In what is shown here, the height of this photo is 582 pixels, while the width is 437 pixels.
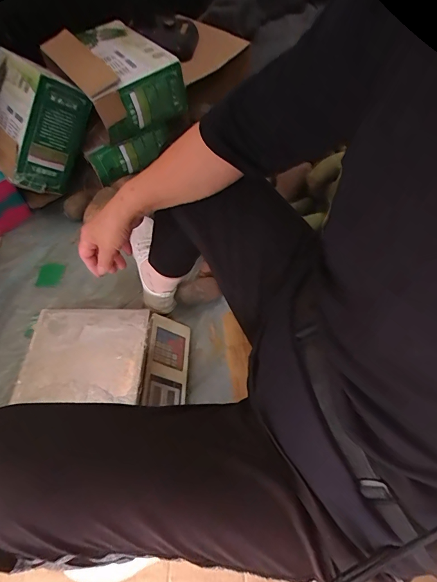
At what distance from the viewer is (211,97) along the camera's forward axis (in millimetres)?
1242

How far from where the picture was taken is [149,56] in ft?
3.26

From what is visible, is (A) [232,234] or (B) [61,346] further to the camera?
(B) [61,346]

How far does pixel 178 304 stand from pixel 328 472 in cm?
58.2

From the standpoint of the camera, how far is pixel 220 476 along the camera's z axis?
33.3 centimetres

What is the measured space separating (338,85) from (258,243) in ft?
0.69

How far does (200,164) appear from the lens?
44.2cm

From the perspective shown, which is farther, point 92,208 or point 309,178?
point 92,208

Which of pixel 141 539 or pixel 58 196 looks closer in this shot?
pixel 141 539

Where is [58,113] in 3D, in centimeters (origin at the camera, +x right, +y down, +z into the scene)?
(-39.9, -44.4, 91.4)

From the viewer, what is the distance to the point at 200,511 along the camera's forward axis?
0.32m

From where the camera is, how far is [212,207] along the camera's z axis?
19.12 inches

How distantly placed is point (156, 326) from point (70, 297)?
0.28 m

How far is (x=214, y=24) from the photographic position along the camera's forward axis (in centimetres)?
139.2

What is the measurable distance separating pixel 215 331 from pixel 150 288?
0.18m

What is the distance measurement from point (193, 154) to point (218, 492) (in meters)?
0.36

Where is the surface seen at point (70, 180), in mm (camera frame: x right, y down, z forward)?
(-418, -311, 1033)

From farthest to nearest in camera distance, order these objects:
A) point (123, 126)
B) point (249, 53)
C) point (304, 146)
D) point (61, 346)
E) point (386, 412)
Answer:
point (249, 53)
point (123, 126)
point (61, 346)
point (304, 146)
point (386, 412)

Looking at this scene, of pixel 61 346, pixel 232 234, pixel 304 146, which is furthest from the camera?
pixel 61 346

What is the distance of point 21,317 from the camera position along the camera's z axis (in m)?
0.88

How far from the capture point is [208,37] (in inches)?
51.66

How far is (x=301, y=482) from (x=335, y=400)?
0.324 feet

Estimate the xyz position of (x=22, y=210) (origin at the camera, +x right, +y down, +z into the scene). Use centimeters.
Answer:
(-55.1, -22.7, 103.0)
